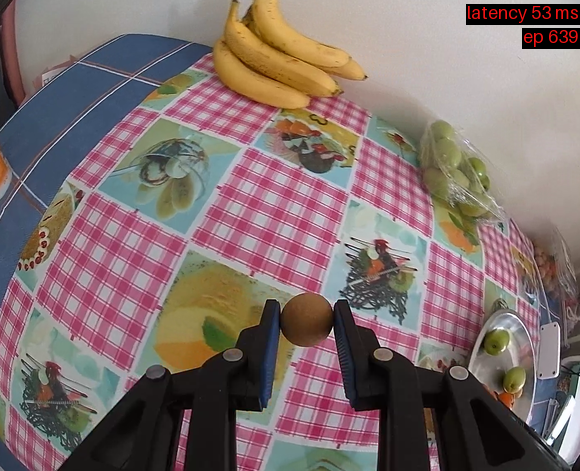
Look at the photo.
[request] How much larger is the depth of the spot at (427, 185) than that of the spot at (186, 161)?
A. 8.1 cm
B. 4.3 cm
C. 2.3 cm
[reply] A.
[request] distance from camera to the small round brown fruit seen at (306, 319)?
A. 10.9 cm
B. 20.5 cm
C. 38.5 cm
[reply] A.
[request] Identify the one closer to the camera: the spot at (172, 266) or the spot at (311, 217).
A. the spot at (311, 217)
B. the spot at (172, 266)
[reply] B.
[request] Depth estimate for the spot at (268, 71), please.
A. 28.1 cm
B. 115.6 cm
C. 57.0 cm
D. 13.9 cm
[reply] A.
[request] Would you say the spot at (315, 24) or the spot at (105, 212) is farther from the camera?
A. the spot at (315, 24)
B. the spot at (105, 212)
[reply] A.
